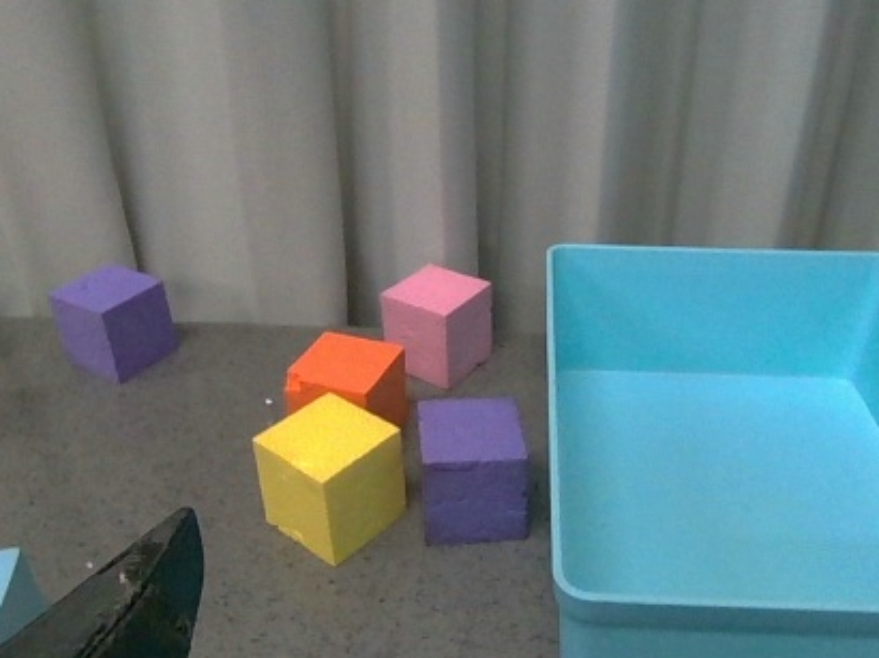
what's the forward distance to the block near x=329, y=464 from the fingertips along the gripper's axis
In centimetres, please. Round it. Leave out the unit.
29
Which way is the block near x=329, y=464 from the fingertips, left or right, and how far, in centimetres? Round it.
8 left
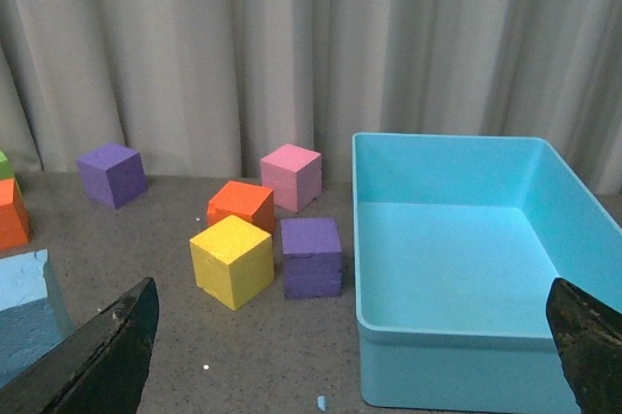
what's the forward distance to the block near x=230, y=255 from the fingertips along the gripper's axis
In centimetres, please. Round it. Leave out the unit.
28
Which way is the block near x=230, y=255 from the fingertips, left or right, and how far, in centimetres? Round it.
8 left
